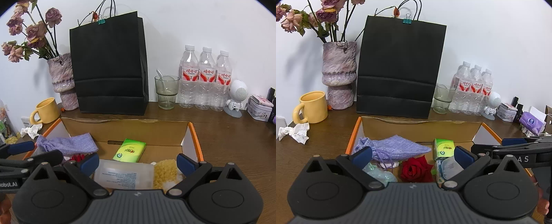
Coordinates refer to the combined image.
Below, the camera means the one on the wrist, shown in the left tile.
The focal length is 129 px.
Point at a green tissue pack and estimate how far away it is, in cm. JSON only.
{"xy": [129, 150], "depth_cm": 26.6}
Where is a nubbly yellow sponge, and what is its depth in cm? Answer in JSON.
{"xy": [164, 172], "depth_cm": 17.9}
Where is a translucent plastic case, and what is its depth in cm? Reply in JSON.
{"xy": [124, 174], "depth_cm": 16.6}
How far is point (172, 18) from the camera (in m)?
0.313
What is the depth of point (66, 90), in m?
0.437
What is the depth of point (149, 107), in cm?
47.4
